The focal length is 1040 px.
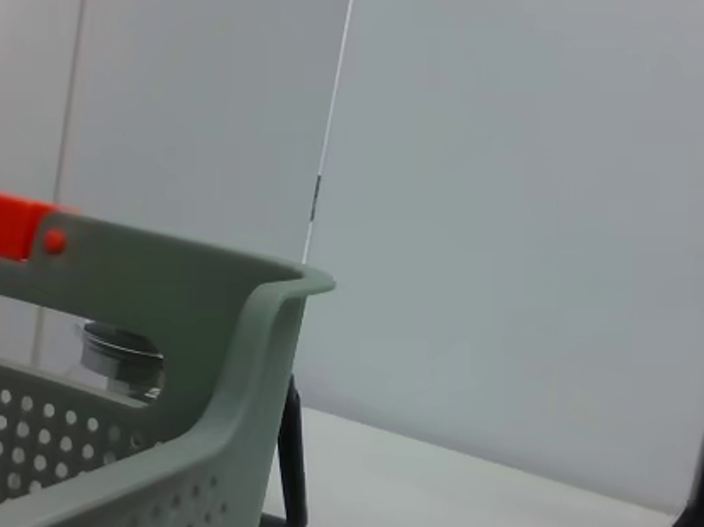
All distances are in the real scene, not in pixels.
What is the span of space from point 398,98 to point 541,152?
13.3 centimetres

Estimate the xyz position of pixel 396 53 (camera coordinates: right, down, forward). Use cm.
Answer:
(3.8, -18.3, 91.3)

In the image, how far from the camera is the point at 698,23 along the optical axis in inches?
32.73

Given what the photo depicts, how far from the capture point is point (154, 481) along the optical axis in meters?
0.221

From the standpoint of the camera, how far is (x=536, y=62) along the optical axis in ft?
2.867

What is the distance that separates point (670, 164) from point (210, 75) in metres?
0.369

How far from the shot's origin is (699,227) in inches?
33.04

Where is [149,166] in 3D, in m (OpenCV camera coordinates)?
(-0.148, -0.071, 0.753)

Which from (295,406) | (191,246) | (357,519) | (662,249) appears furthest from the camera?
(662,249)

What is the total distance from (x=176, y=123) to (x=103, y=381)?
0.872ft

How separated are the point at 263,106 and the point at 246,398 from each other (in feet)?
2.069

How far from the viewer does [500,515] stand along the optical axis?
0.741 metres

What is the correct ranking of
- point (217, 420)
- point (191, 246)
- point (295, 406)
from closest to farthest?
point (217, 420) < point (191, 246) < point (295, 406)

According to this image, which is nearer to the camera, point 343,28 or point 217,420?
point 217,420

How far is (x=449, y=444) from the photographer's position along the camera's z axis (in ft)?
3.009

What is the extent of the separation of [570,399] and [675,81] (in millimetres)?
270

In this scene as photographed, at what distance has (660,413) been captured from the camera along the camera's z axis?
2.811ft

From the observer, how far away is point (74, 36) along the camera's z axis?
0.609 metres

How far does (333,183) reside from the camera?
3.082 feet

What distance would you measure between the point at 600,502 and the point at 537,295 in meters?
0.175

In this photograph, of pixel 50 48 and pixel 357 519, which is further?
pixel 357 519

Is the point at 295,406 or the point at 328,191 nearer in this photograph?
the point at 295,406

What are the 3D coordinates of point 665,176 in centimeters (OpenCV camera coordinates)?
(24.8, -6.9, 84.6)
